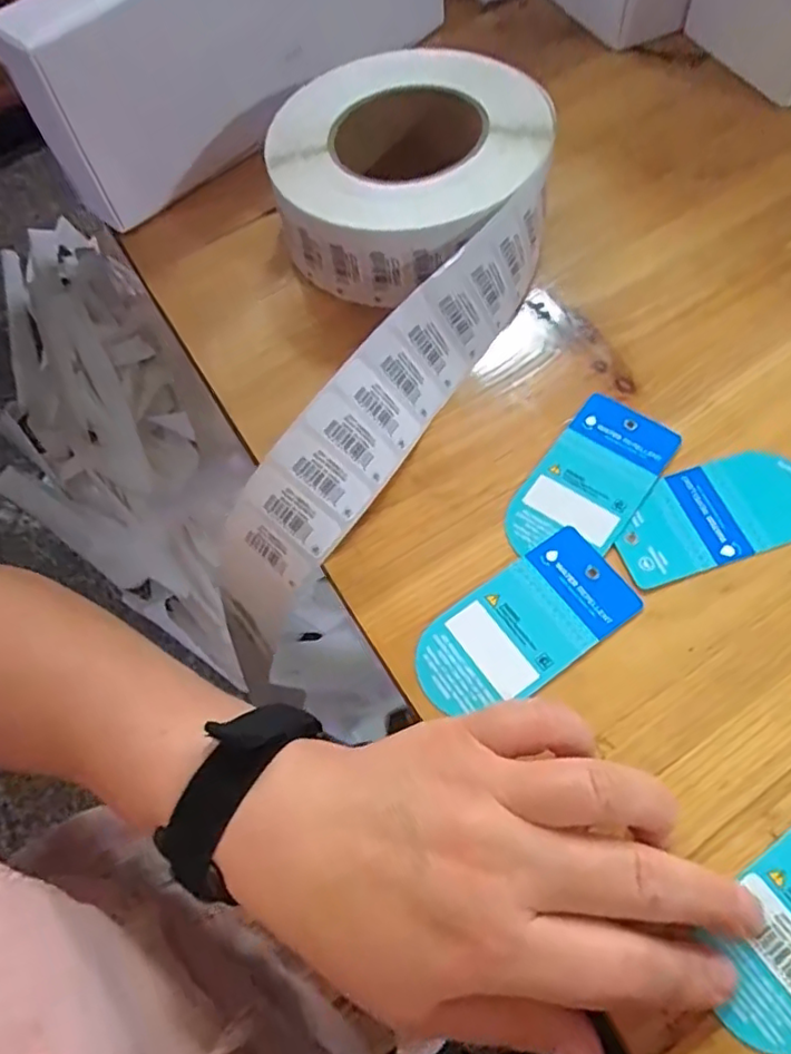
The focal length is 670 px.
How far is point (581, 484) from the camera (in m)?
0.301
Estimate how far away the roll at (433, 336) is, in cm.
32.7
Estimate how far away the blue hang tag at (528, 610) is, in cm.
27.6
